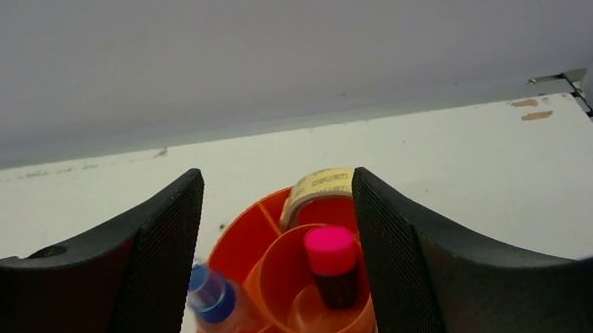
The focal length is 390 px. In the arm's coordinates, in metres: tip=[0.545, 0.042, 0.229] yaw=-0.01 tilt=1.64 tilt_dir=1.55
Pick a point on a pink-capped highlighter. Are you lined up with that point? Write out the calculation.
Pink-capped highlighter: at (329, 249)
Spot straight below the gripper: (306, 271)
Offset right in the image ≈ 0.014 m
Offset up in the image ≈ 0.005 m
Image right, in the arm's axes = (cos(yaw), sin(yaw)) = (cos(-0.01), sin(-0.01)) = (1.000, -0.010)
Image up, in the arm's axes = (-sin(yaw), cos(yaw)) = (0.010, 1.000)
Move = offset right * image right + offset up * image up = 0.014 * (1.000, -0.010) + 0.005 * (0.010, 1.000) = (0.014, 0.005) m
Target = tip + move = (0.545, 0.042) + (0.014, 0.005) = (0.559, 0.047) m
Distance to move = sqrt(0.014^2 + 0.005^2) = 0.015 m
Lined up (within 0.02 m)? 0.015 < 0.02, so yes
